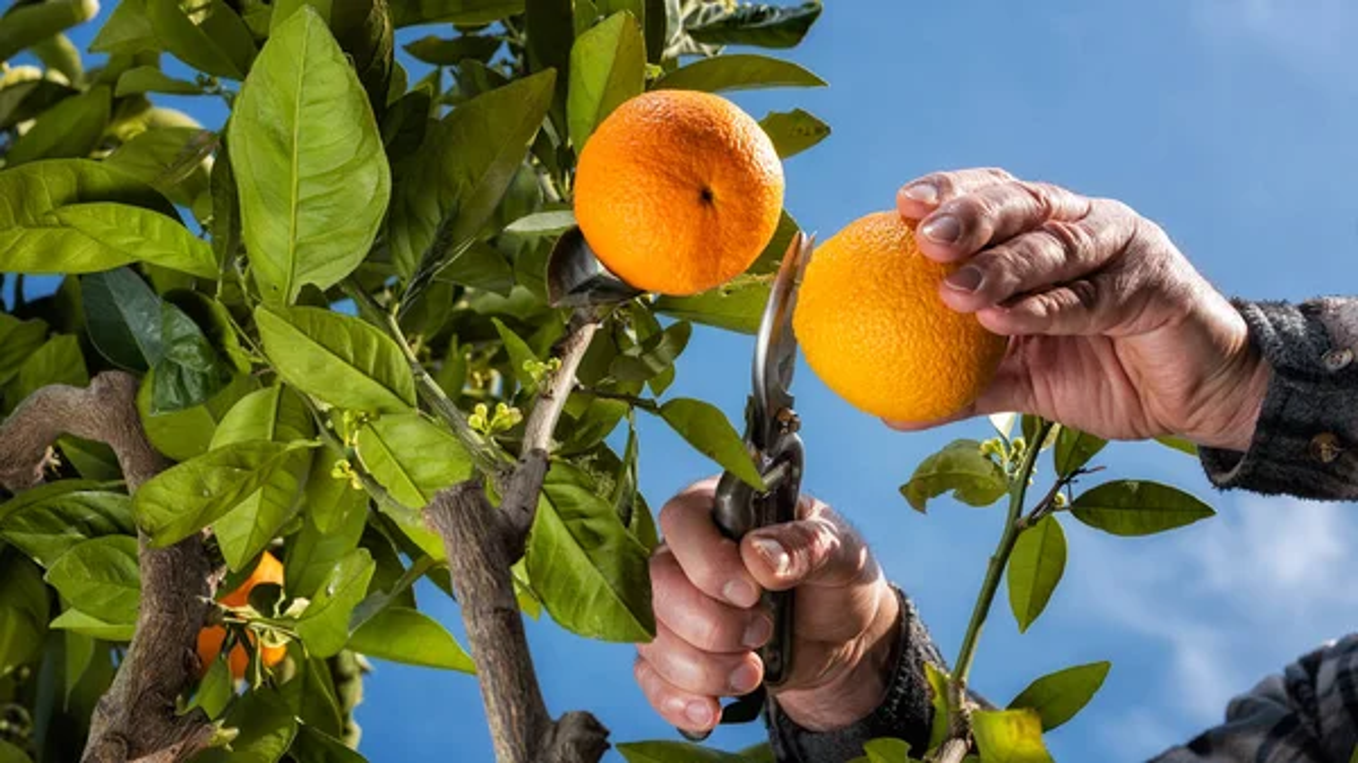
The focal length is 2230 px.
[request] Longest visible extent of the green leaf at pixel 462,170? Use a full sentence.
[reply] The longest side of the green leaf at pixel 462,170 is approximately 9.2 cm.
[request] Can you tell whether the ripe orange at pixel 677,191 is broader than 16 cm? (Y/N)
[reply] N.
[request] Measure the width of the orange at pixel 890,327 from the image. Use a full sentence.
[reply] The real width of the orange at pixel 890,327 is roughly 8.0 cm.
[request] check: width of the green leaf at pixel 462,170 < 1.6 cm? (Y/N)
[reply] N.
